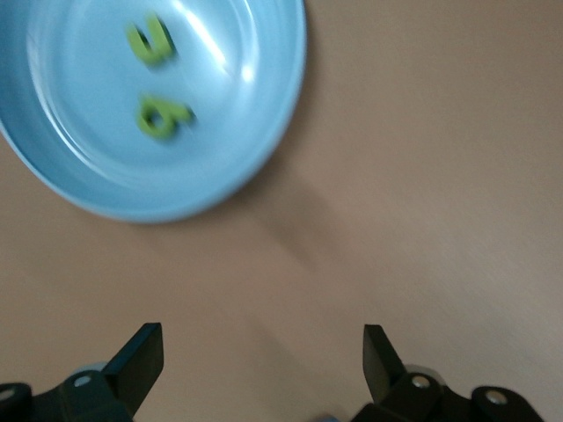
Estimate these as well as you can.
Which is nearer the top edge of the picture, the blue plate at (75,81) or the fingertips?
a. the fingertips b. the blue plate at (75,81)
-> b
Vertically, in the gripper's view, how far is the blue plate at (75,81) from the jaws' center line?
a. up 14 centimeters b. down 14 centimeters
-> a
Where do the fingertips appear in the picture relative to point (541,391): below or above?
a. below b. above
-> b
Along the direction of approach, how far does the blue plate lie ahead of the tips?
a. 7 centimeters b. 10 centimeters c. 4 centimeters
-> a
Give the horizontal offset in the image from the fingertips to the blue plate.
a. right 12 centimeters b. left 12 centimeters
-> b
